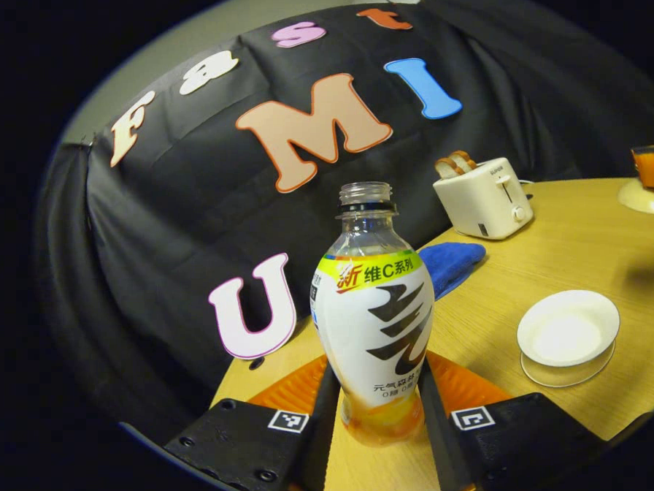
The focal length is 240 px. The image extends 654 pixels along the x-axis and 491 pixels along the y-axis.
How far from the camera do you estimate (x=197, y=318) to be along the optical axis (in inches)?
24.05

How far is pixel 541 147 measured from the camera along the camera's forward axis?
17.13 inches

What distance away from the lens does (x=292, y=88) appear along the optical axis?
1.762ft

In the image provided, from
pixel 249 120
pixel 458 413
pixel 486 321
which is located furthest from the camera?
pixel 249 120

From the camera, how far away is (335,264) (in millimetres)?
87

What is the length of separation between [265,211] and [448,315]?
1.688 ft

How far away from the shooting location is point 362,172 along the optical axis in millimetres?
593

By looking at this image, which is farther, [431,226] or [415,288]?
[431,226]

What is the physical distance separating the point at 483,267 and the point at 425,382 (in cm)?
32.1

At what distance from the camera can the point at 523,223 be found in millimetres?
336

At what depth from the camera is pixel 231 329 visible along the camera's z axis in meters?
0.55

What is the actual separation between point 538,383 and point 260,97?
853mm

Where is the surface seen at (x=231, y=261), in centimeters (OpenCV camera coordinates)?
(-27.4, 4.6, 62.1)

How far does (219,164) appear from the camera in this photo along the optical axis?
0.57 meters

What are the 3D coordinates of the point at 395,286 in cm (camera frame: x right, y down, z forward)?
(2.3, 1.6, 7.7)

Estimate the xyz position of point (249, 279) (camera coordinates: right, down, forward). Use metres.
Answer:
(-0.222, 0.105, 0.631)

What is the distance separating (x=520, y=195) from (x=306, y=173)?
507 millimetres

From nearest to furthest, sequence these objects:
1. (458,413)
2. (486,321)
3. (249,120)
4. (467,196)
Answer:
(458,413) < (486,321) < (467,196) < (249,120)

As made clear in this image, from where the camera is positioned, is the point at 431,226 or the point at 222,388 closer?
the point at 222,388

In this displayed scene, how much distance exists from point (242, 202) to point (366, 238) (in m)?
0.58

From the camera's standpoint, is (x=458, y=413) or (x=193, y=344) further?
(x=193, y=344)

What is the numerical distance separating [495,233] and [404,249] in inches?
15.57

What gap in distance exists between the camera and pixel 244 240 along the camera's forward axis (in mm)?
616
